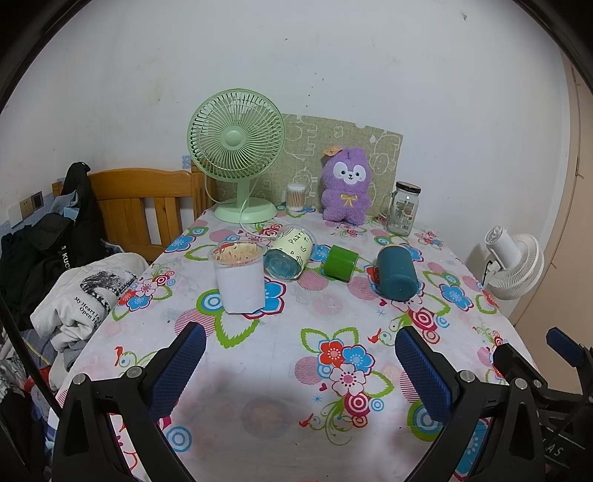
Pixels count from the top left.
### For grasp planning, which is the physically smaller object: the small green cup at pixel 340,261 or the purple plush toy at pixel 347,171?
The small green cup

### What is the camera-frame offset (left/right, up/down, forward/back) of the purple plush toy at pixel 347,171 relative to the small green cup at pixel 340,261? Report lengths in mm.
Right 64 mm, up 242 mm, forward 213 mm

